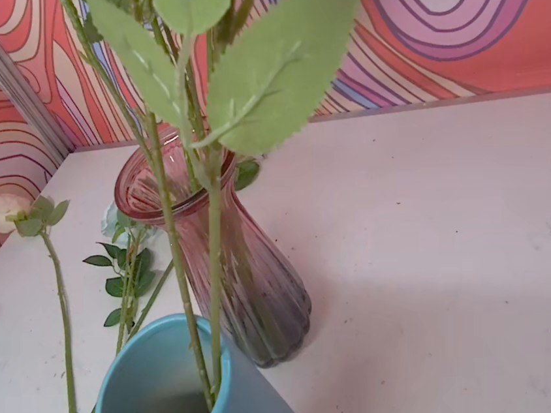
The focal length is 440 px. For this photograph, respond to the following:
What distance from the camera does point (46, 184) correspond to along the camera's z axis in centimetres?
81.4

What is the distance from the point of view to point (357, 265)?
480 millimetres

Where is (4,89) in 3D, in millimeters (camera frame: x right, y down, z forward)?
(-531, -214, 785)

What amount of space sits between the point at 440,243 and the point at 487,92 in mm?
254

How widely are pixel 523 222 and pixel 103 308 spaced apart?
48.4 centimetres

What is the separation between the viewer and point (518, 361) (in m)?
0.38

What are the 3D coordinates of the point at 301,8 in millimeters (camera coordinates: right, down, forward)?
(5, -47, 113)

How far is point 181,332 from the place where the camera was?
228 mm

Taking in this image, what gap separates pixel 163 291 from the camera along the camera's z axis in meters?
0.54

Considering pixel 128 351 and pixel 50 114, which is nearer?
pixel 128 351

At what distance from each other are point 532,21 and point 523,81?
0.07 meters

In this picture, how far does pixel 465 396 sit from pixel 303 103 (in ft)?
1.06

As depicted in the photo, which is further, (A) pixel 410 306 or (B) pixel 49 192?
(B) pixel 49 192

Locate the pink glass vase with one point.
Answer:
[237,247]

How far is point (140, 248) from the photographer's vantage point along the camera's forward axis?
606 millimetres

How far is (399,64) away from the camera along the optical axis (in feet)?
2.06

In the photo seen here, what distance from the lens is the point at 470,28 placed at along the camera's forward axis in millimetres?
575

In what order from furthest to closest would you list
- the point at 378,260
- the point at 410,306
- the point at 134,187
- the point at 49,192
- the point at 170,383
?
1. the point at 49,192
2. the point at 378,260
3. the point at 410,306
4. the point at 134,187
5. the point at 170,383
